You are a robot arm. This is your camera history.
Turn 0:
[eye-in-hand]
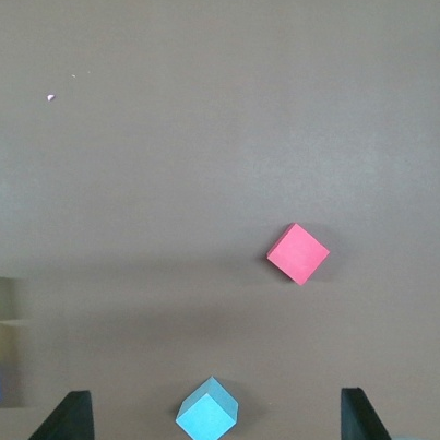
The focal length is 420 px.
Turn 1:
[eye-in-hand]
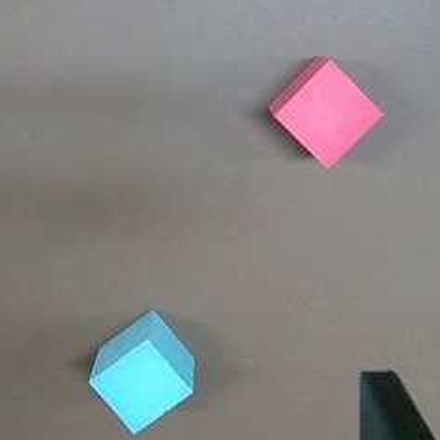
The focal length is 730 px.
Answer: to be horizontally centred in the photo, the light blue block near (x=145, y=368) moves right.
